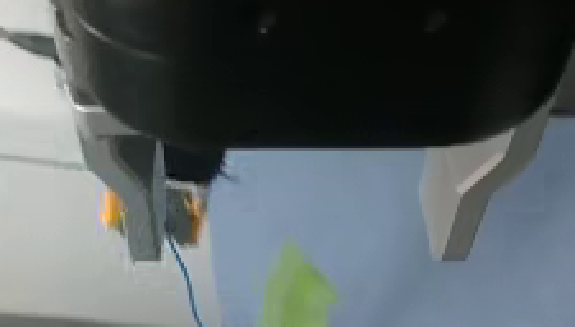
<question>Is point (x=141, y=310) farther from the camera than point (x=509, y=279), or is it the other way around?
a) point (x=509, y=279)
b) point (x=141, y=310)</question>
<answer>b</answer>
<question>Is point (x=571, y=195) farther from the camera than point (x=476, y=312), or is it the other way around?
a) point (x=476, y=312)
b) point (x=571, y=195)</question>
<answer>b</answer>
<question>Find the real distance, not the image one, between point (x=566, y=233) and point (x=141, y=310).
a) 969 mm
b) 581 mm</question>
<answer>b</answer>
<question>What's the depth to point (x=95, y=282)?
a) 1081 mm
b) 2272 mm</question>
<answer>a</answer>
<question>Give the depth of point (x=236, y=223) relative to the camera.
a) 992 mm
b) 1402 mm
c) 702 mm
d) 497 mm</question>
<answer>a</answer>
<question>Using depth, how far is point (x=509, y=279) from point (x=571, y=195)?
a) 103 mm
b) 192 mm</question>
<answer>b</answer>
